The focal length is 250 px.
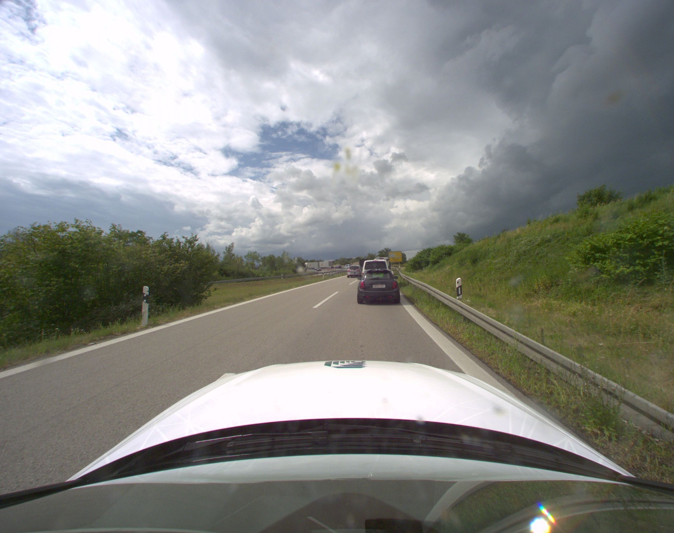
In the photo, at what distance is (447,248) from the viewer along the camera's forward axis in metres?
46.1

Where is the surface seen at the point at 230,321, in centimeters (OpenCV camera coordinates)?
(-327, 164, 740)

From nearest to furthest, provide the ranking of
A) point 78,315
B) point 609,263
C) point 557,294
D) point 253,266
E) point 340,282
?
point 609,263
point 557,294
point 78,315
point 340,282
point 253,266

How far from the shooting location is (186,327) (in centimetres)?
683

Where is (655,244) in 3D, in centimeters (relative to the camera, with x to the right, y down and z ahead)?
(1020, -65, 818)

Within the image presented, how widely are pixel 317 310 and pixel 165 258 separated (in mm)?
10362

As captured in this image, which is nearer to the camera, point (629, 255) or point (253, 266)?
point (629, 255)

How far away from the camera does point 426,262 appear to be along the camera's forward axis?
5318 cm

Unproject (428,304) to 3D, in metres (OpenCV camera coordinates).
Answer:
(3.13, 1.40, 9.08)

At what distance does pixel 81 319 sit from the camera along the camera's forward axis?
33.8 feet

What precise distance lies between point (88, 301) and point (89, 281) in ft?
5.05

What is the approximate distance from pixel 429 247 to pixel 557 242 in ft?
139

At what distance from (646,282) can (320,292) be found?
1342 cm

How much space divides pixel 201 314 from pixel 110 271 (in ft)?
25.6

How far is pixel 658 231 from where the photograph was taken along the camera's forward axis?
7699 millimetres

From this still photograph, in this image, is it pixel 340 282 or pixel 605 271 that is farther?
pixel 340 282

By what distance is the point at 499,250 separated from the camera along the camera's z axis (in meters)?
20.2

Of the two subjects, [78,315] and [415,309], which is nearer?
[415,309]

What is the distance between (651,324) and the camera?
15.8ft

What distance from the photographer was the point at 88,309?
34.5 feet

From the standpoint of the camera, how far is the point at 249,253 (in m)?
71.8

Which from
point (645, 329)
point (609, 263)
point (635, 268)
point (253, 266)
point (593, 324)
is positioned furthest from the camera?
point (253, 266)

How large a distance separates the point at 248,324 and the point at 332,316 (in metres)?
2.46
